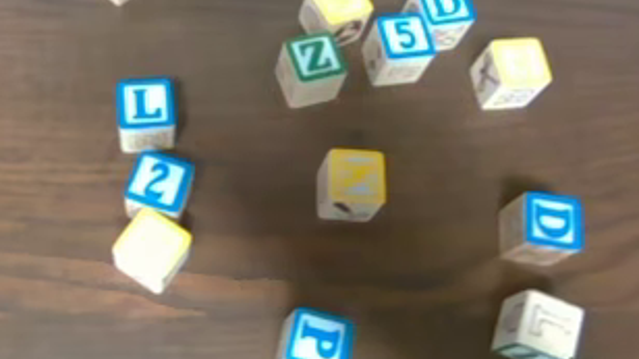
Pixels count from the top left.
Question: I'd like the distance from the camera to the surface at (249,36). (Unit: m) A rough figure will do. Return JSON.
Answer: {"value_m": 0.43}

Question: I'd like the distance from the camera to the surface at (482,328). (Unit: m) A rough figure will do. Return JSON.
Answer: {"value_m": 0.39}

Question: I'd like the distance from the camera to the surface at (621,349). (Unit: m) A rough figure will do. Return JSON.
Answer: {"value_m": 0.40}

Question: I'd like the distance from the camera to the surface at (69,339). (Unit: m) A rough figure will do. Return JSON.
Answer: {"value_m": 0.33}

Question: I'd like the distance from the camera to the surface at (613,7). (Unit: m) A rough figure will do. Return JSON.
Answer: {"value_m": 0.51}

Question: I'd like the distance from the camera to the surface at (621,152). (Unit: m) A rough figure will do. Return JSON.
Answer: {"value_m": 0.46}

